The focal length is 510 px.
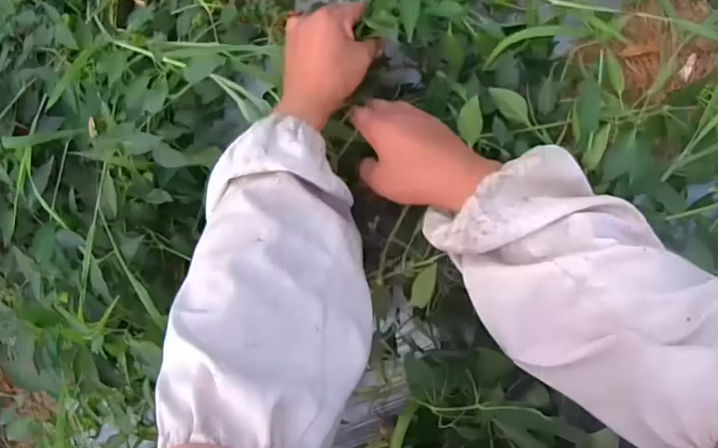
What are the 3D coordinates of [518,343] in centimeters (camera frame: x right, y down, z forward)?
(11.0, 8.8, 34.7)

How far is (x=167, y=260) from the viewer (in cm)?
57.5

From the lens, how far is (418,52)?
0.51 metres

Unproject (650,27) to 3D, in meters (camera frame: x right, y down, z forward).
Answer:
(0.348, -0.235, 0.513)

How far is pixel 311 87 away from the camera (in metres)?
0.43

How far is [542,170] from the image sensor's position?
1.136 ft

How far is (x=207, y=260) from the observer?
34.2 centimetres

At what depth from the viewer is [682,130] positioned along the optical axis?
16.43 inches

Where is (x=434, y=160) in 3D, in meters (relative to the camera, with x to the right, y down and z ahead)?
(0.058, -0.049, 0.390)

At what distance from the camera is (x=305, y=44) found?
0.43m

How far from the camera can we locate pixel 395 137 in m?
0.41

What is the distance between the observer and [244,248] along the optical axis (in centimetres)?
34.3
